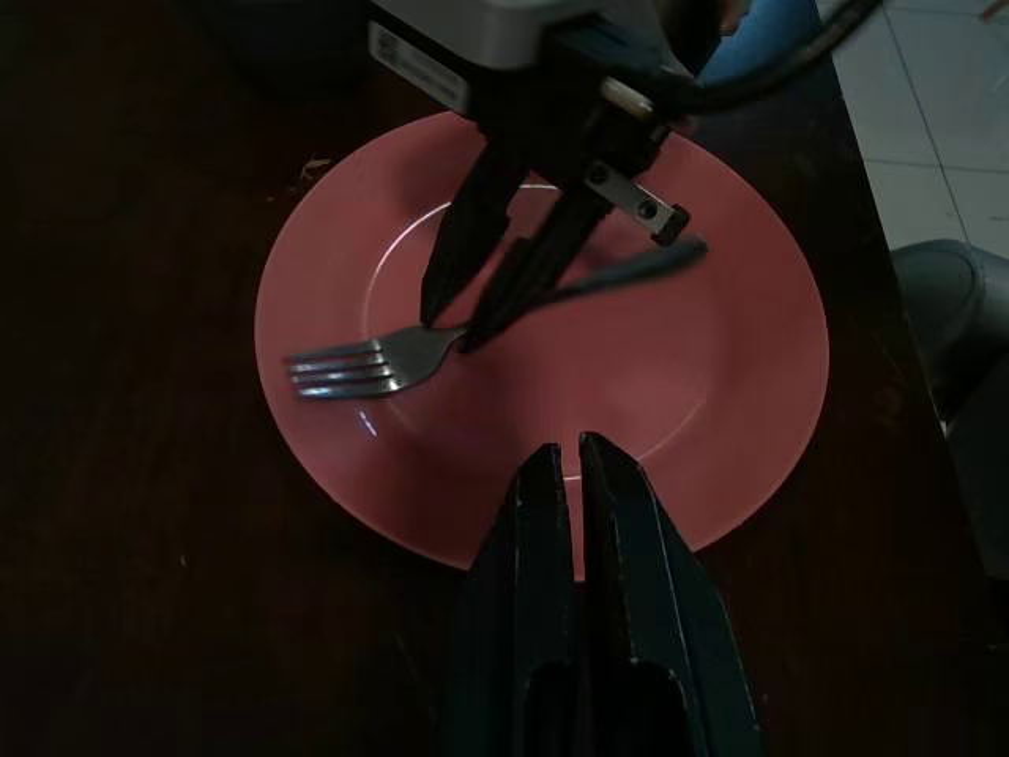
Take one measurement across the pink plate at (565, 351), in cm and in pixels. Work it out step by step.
Real size: about 20.4 cm
Opposite edges: (255, 320), (826, 378)
Apparent size = sqrt((826 - 255)^2 + (378 - 320)^2) = 574 px
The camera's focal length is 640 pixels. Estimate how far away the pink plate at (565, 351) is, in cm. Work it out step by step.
Distance from the camera = focal length * real size / apparent size = 640 * 20.4 / 574 = 22.7 cm
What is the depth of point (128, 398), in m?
0.231
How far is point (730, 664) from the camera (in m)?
0.065
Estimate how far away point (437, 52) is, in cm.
15.2
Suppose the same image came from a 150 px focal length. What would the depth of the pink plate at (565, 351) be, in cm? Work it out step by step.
Distance from the camera = focal length * real size / apparent size = 150 * 20.4 / 574 = 5.3 cm
